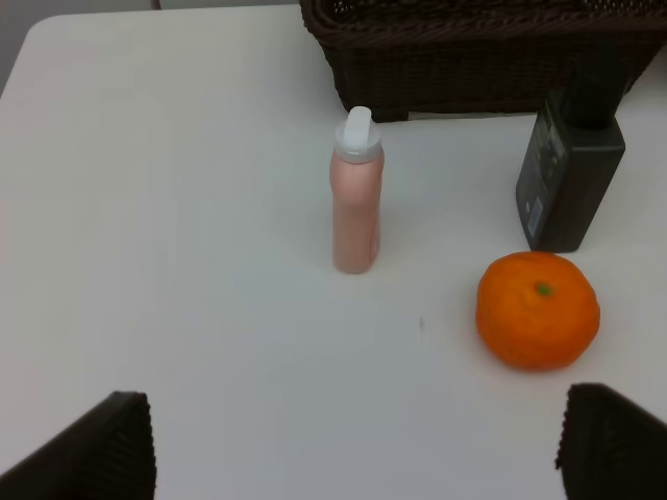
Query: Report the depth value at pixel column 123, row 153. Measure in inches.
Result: Depth: 19.8 inches.
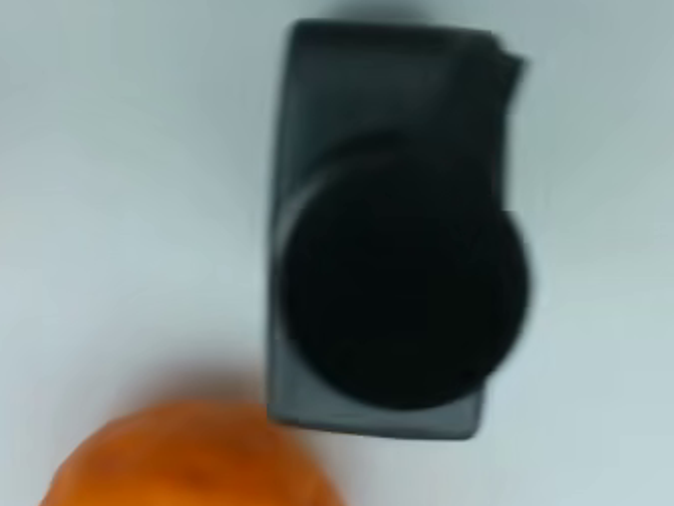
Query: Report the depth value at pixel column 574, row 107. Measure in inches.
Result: Depth: 11.2 inches.
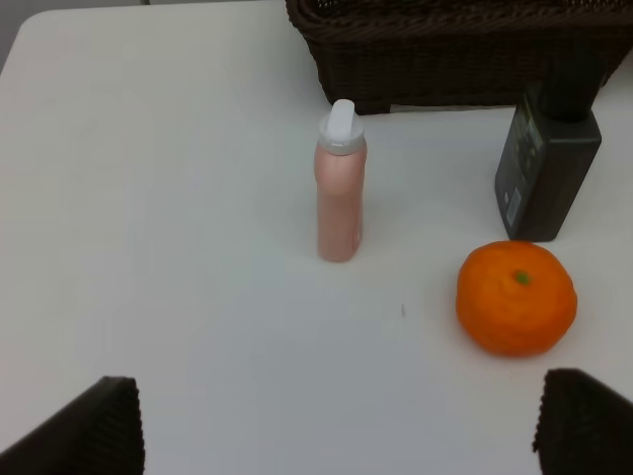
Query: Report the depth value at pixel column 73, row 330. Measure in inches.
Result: Depth: 15.8 inches.
